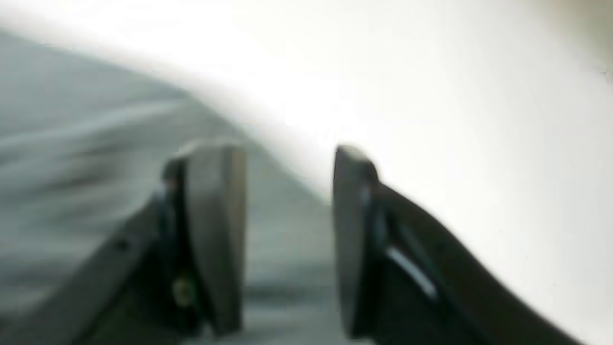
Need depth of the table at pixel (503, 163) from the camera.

Roughly 285 mm.

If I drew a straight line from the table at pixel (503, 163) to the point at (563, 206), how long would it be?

Roughly 41 mm.

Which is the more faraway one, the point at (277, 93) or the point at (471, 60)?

The point at (471, 60).

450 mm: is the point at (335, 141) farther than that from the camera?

No.

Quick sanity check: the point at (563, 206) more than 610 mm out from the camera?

No.

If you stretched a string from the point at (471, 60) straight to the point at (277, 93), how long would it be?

Roughly 148 mm.

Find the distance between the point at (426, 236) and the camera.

Roughly 83 mm.

